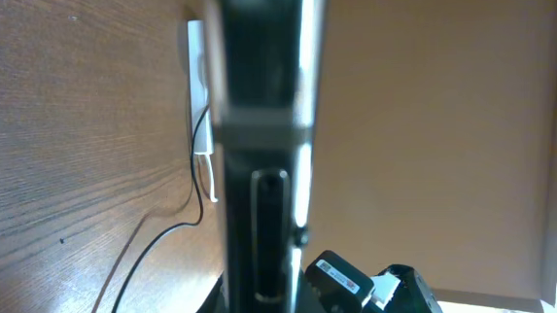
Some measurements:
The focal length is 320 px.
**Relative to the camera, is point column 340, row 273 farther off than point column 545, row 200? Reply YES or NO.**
NO.

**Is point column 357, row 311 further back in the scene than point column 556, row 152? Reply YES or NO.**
NO.

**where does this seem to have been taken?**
it looks like an indoor spot with a brown wood-grain surface next to a plain tan one.

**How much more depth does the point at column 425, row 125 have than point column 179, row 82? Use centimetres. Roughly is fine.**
38 centimetres.

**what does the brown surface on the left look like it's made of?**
it looks like wood, or something with a wood-grain finish.

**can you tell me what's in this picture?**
a blurry dark upright piece runs down the middle, with a black cable and a white strip-like object to its left on a brown surface, and a black object with a pale label at the lower right.

